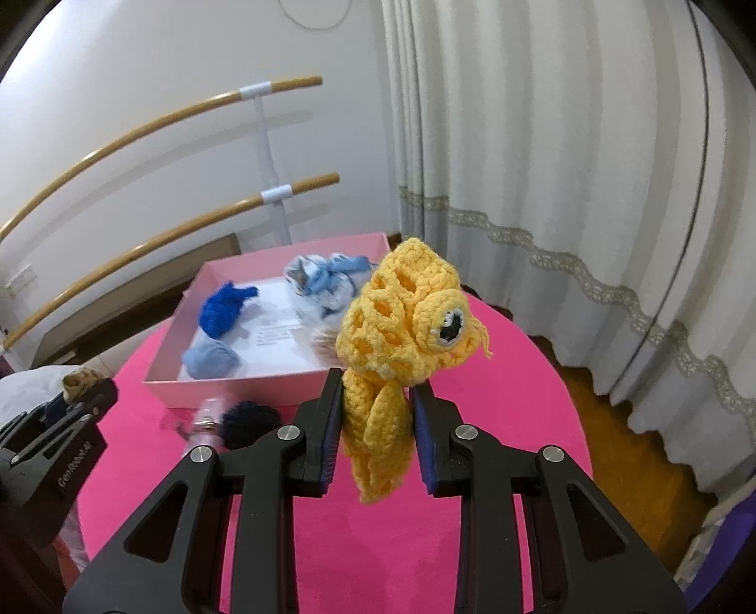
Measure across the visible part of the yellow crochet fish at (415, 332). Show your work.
Real span ~ 7.2 cm
Opposite edges: (342, 438), (457, 272)
Apparent span = sqrt((457 - 342)**2 + (438 - 272)**2) = 202 px
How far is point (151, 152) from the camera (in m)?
0.864
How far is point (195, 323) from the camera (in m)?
0.322
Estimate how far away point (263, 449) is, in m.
0.067
